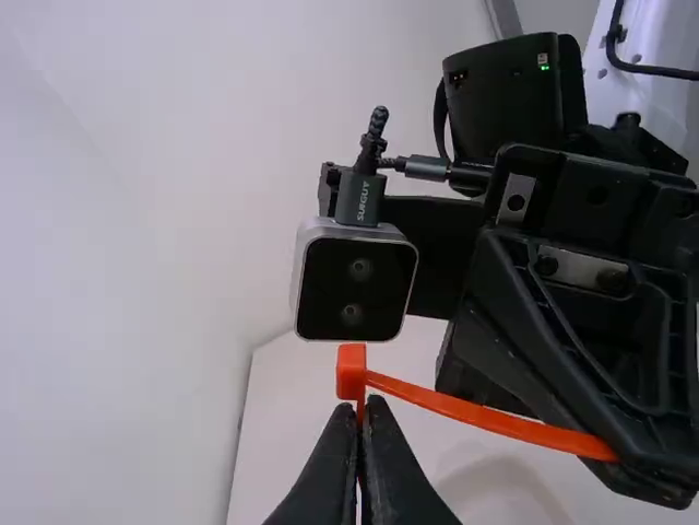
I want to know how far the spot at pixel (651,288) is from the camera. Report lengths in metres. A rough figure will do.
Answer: 0.12
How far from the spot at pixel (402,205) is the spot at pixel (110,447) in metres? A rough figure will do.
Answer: 0.52
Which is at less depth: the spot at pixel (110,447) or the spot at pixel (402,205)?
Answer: spot at pixel (402,205)
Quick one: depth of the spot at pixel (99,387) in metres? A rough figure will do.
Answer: 0.53
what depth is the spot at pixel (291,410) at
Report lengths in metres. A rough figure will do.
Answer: 0.75
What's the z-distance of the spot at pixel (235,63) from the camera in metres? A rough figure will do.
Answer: 0.79
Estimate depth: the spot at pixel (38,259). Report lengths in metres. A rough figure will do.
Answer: 0.54
